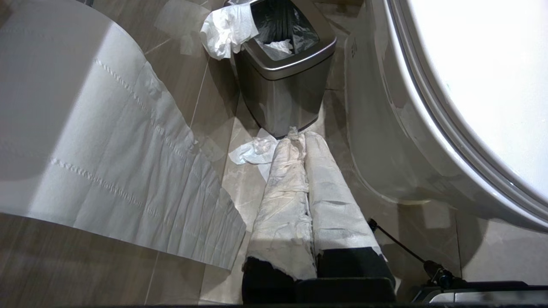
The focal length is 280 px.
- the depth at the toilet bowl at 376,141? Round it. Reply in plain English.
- The estimated depth of the toilet bowl at 376,141 from the camera is 60 centimetres.
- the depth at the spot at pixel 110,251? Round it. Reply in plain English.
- The estimated depth of the spot at pixel 110,251 from the camera is 31 centimetres.
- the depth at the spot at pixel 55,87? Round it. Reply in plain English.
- The estimated depth of the spot at pixel 55,87 from the camera is 13 centimetres.
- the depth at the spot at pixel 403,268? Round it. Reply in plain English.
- The estimated depth of the spot at pixel 403,268 from the camera is 66 centimetres.
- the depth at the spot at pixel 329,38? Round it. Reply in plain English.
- The estimated depth of the spot at pixel 329,38 from the camera is 54 centimetres.
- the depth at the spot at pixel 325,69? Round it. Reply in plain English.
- The estimated depth of the spot at pixel 325,69 from the camera is 58 centimetres.
